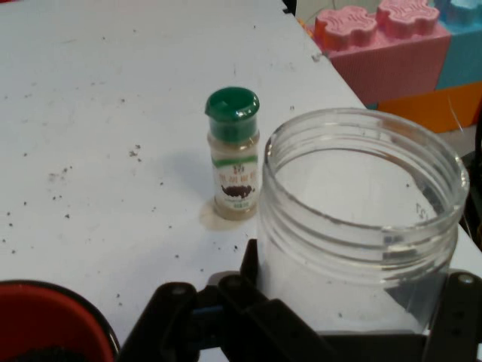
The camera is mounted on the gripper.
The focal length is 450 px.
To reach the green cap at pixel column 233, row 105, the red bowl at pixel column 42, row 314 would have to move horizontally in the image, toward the right.
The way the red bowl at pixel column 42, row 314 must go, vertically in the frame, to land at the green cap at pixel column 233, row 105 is up.
